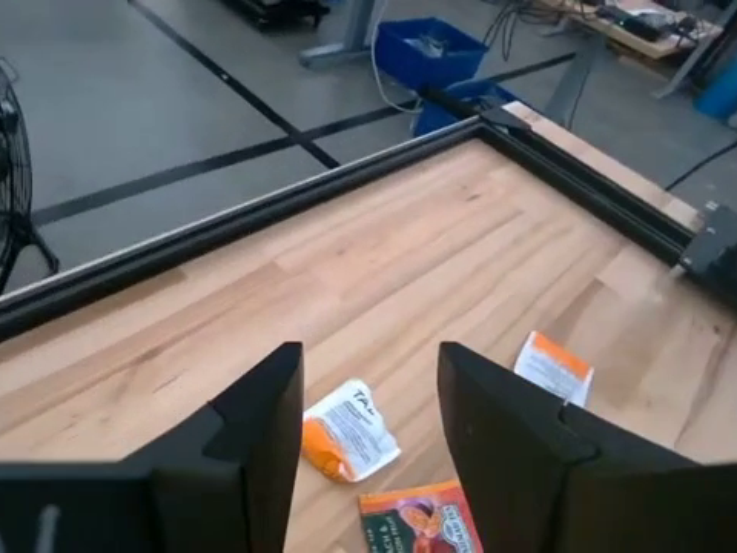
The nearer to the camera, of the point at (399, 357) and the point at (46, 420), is the point at (46, 420).
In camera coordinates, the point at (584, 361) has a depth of 0.48 meters.
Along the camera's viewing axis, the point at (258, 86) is 2.41 meters out.
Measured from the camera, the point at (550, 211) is 0.65 meters away.
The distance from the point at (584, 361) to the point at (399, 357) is 0.18 meters.
